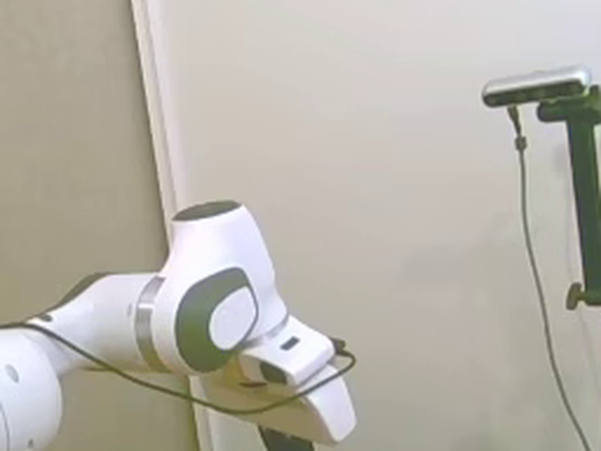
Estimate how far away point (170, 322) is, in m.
0.807
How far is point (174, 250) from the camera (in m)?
0.852
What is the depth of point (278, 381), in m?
0.900
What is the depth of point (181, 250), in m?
0.847
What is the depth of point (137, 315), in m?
0.829
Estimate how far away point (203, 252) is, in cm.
84.2
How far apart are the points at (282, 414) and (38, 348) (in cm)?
34.8
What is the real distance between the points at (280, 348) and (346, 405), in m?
0.087
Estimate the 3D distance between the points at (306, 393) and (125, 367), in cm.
17.6
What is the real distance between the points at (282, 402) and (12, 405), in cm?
37.1
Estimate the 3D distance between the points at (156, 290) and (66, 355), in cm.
10.2
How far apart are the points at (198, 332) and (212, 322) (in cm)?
1.6
